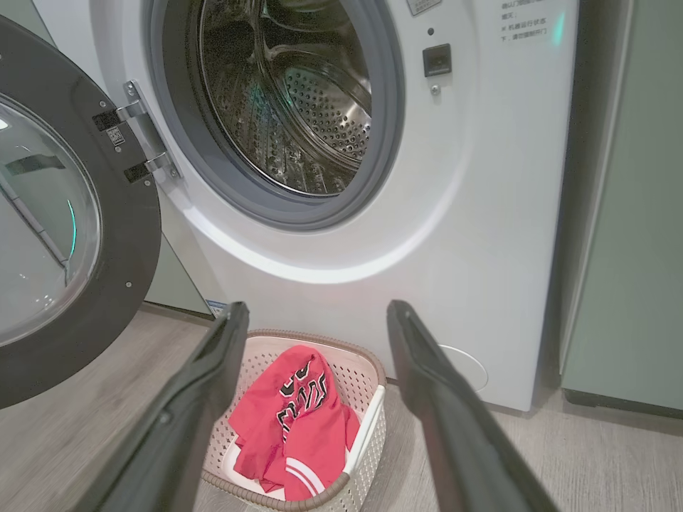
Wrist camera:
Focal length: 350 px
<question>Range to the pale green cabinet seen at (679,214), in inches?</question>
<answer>11.9 inches</answer>
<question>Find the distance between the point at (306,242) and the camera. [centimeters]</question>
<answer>51.2 centimeters</answer>
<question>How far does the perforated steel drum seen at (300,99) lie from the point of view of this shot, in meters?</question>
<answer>0.800 meters</answer>
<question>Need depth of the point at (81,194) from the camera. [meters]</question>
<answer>0.437 meters</answer>
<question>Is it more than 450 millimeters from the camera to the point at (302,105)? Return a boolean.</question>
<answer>True</answer>
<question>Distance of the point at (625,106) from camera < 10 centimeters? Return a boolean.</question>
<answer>False</answer>
